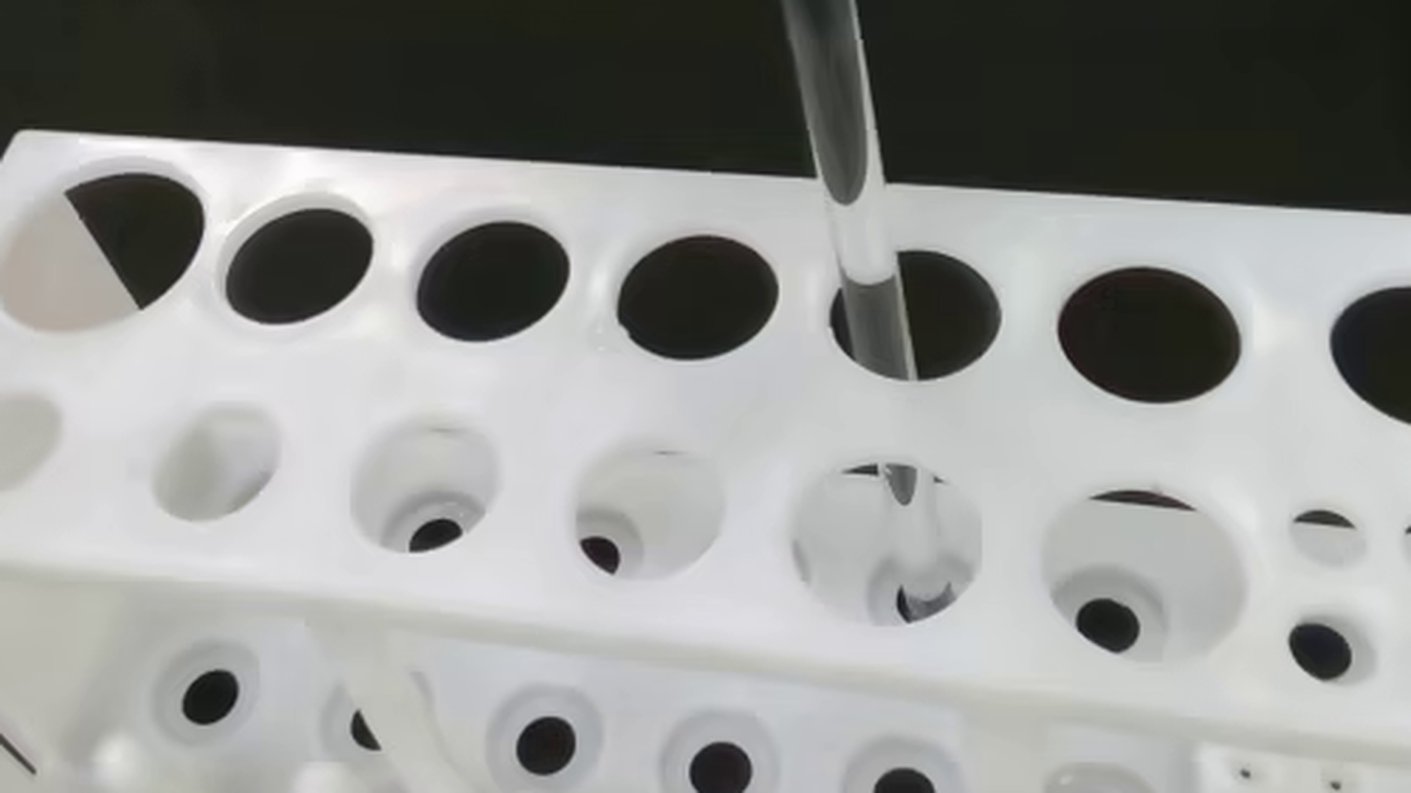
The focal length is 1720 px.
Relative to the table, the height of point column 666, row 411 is 87 mm.
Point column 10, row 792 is 55 mm above the table.
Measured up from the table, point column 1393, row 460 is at 87 mm.
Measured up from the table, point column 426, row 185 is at 86 mm.
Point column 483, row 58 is 0 mm above the table.
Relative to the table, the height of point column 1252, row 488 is 87 mm.
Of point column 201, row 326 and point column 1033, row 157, point column 1033, row 157 is lower.
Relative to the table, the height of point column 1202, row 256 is 87 mm.
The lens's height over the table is 270 mm.
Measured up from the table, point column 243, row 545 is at 87 mm.
